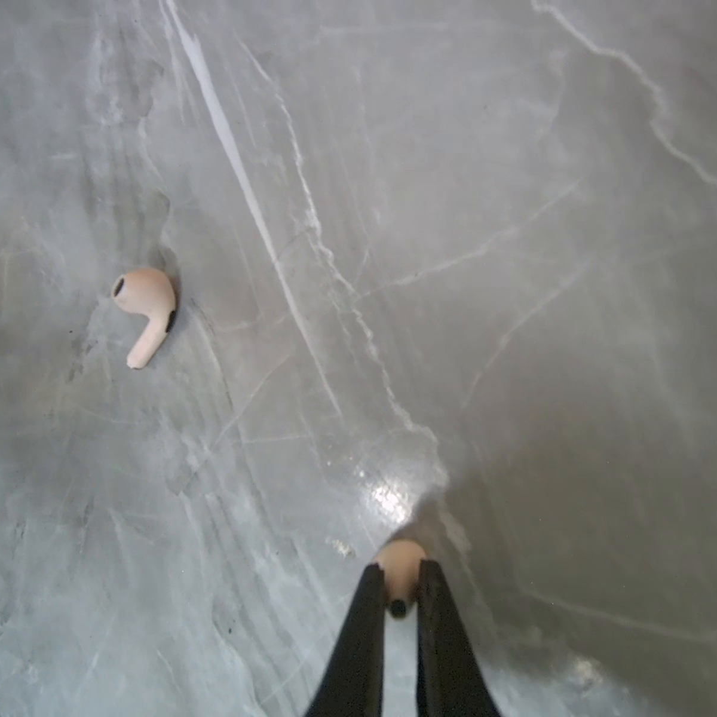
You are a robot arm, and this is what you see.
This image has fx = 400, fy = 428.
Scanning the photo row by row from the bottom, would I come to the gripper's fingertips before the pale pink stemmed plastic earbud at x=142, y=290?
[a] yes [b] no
[a]

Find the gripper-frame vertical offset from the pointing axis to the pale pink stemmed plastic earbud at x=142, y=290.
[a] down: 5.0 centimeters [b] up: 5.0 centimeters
[b]

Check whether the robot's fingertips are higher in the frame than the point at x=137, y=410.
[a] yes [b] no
[b]

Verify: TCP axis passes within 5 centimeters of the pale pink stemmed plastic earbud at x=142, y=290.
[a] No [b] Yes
[a]

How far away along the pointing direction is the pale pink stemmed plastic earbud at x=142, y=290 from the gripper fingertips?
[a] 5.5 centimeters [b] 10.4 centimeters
[a]

